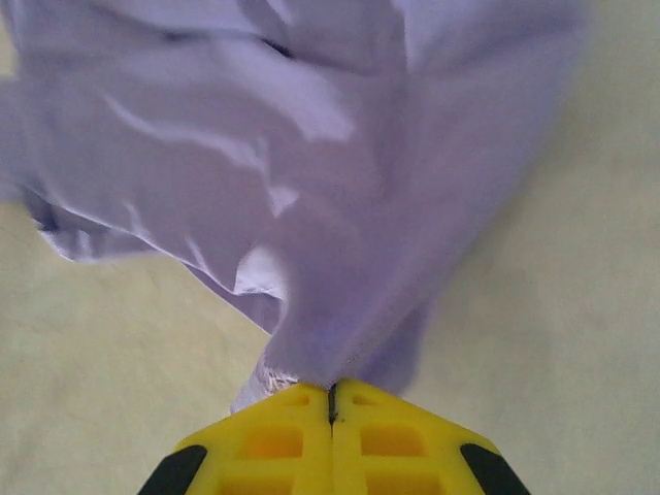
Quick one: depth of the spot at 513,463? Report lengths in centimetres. Estimated at 19.3 centimetres.
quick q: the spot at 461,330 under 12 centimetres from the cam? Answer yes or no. no
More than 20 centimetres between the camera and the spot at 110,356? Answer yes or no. yes
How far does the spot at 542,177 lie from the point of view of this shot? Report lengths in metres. Depth: 0.199 metres.
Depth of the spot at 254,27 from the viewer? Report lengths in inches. 10.3 inches, roughly.
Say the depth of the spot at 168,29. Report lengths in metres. Approximately 0.294 metres.
